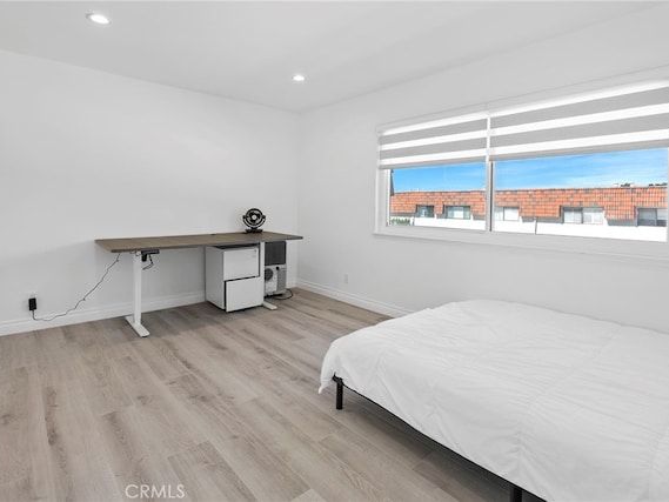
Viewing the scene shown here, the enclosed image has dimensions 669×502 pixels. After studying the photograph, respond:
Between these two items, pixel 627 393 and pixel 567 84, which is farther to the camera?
pixel 567 84

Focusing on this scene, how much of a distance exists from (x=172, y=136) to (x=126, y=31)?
57.7 inches

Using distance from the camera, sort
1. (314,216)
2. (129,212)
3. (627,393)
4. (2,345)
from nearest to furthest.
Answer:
(627,393)
(2,345)
(129,212)
(314,216)

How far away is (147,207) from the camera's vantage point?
4.11 metres

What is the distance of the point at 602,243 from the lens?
2760 mm

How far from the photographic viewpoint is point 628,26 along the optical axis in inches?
100

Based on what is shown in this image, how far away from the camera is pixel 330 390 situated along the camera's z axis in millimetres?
2533

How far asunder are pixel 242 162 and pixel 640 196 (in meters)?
3.98

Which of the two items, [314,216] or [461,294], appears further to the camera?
[314,216]

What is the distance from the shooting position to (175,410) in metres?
2.24

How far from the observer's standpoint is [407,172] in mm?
4121

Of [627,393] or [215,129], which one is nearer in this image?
[627,393]

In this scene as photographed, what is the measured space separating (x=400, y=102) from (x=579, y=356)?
9.53ft

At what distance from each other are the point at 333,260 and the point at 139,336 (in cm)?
237

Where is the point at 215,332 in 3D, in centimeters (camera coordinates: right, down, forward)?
(-113, 77, 360)

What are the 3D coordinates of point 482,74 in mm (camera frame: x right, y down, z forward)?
(1265, -1509, 3288)

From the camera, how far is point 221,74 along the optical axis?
3744mm

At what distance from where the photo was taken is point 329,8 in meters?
2.47

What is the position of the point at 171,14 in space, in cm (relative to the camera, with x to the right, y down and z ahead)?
(-111, -160, 257)

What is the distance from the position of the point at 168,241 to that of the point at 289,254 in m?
1.91

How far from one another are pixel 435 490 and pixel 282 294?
351 centimetres

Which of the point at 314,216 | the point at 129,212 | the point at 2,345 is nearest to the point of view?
the point at 2,345

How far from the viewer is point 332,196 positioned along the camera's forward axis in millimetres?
4832
